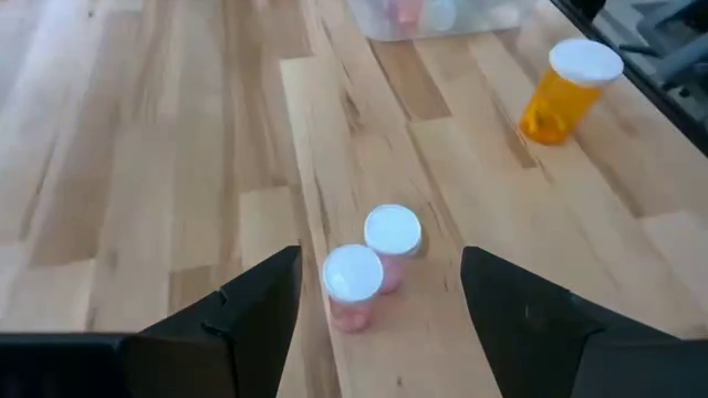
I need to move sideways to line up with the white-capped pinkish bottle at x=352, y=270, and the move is 1.2 cm to the left.
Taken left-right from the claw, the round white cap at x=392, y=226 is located 0.9 cm to the right.
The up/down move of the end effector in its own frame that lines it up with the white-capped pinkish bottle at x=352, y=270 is 3.0 cm down.
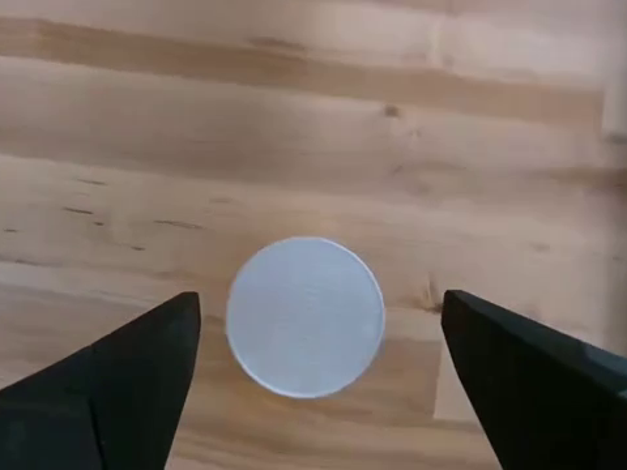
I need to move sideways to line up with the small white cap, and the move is 0.5 cm to the left.
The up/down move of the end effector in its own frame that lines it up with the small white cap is 0.4 cm down.
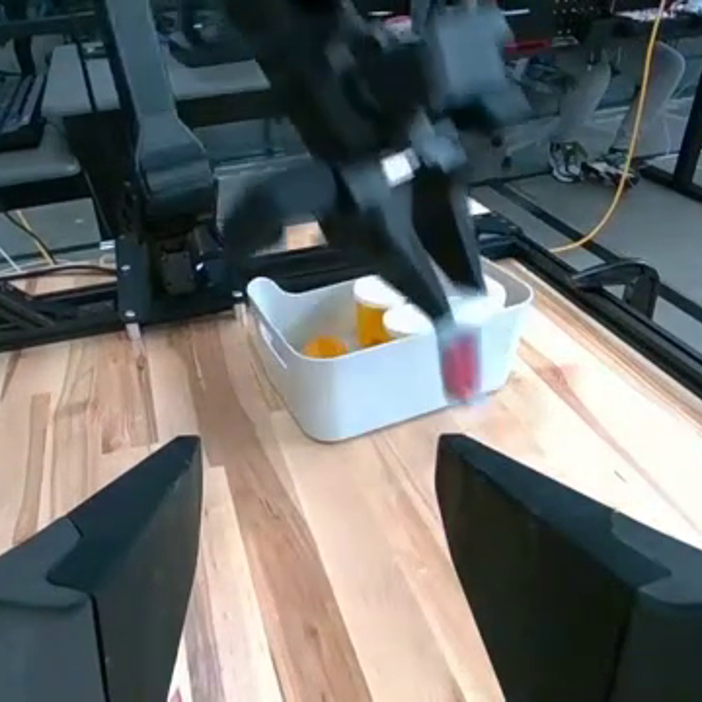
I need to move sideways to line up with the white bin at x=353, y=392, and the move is 4.7 cm to the right.
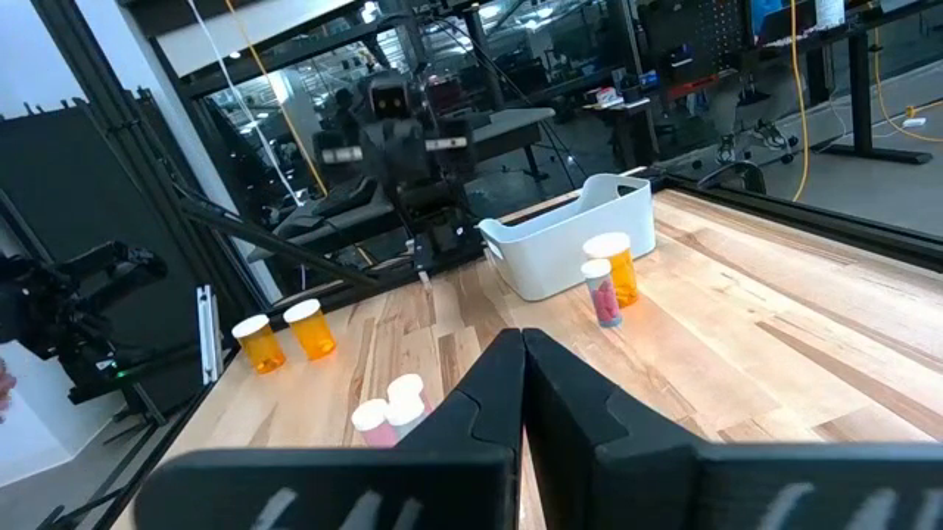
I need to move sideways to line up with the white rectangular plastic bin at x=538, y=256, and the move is 5.1 cm to the right.
